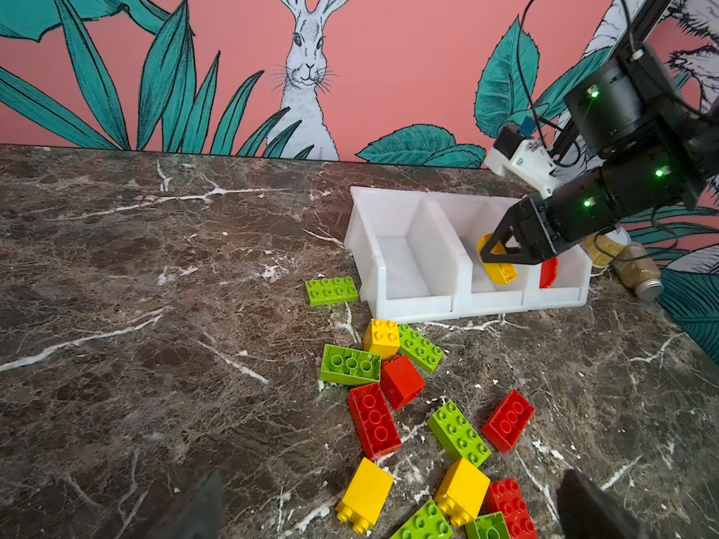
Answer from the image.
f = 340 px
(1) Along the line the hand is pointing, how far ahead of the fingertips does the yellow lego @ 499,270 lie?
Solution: 13.8 inches
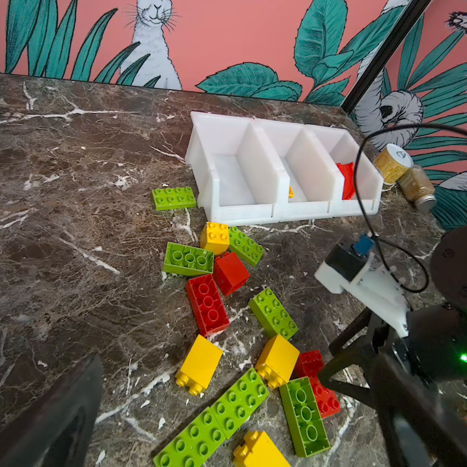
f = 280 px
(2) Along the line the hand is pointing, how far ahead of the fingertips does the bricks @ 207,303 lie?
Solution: 7.8 inches
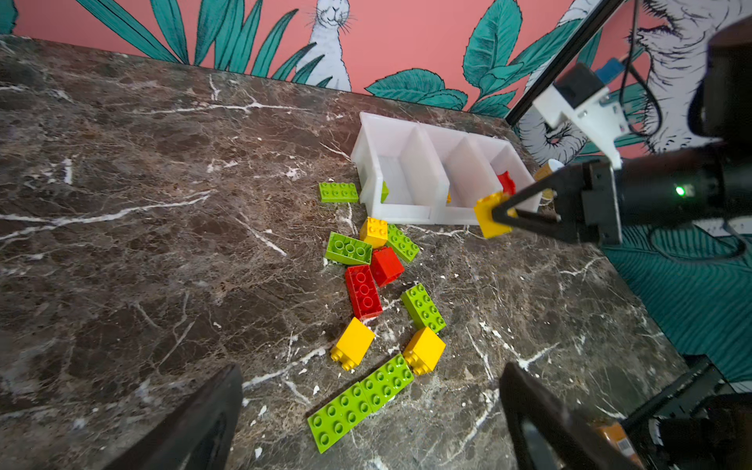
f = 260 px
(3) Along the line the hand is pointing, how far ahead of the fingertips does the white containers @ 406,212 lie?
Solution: 12.8 inches
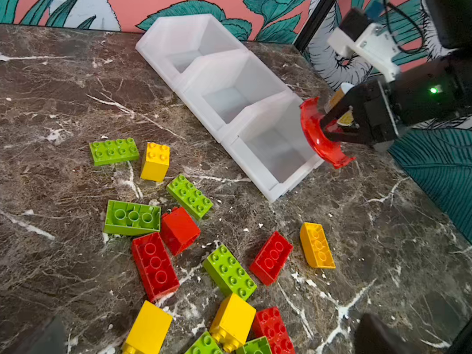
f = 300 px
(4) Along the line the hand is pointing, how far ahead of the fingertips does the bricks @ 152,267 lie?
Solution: 7.3 inches
